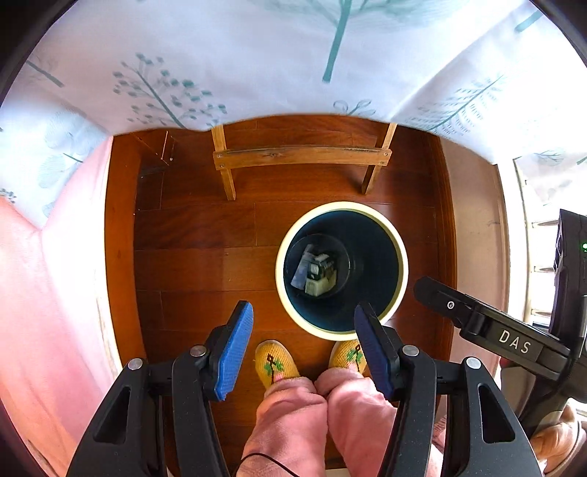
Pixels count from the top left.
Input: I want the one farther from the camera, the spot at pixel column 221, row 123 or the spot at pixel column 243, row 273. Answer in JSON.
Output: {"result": "spot at pixel column 243, row 273"}
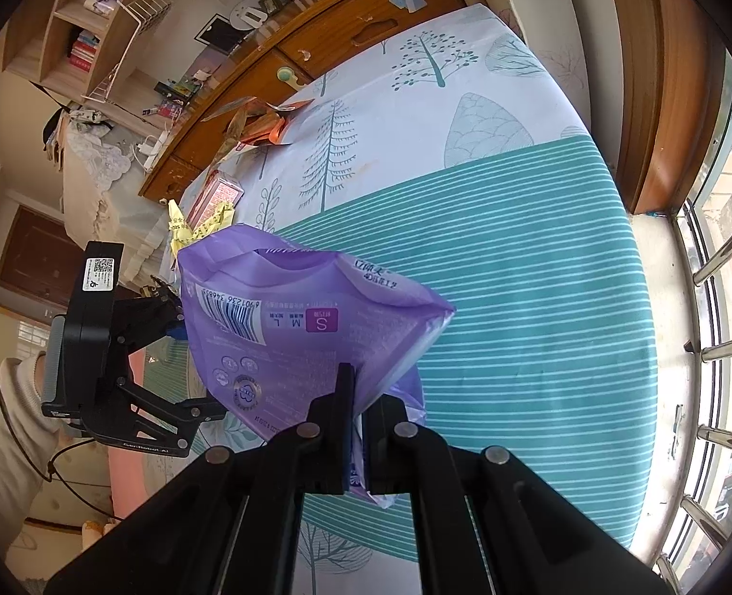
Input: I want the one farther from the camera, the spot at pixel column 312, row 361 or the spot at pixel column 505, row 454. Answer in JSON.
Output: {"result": "spot at pixel column 312, row 361"}
